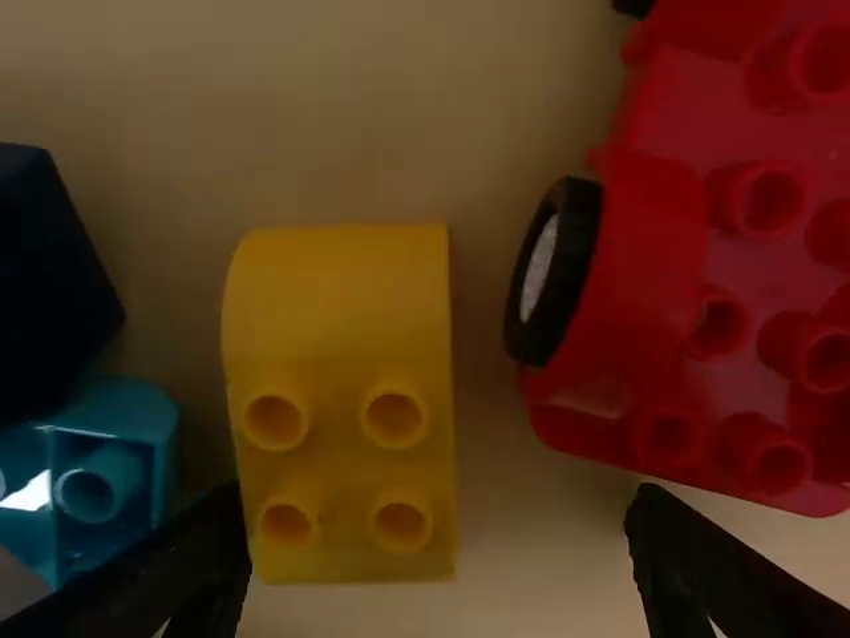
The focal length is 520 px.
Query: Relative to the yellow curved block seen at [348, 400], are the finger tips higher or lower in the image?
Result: lower
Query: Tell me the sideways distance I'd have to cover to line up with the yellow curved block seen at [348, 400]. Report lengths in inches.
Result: left 0.5in
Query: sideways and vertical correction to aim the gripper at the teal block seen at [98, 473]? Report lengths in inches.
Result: left 2.0in; up 0.7in
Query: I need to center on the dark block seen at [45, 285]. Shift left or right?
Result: left
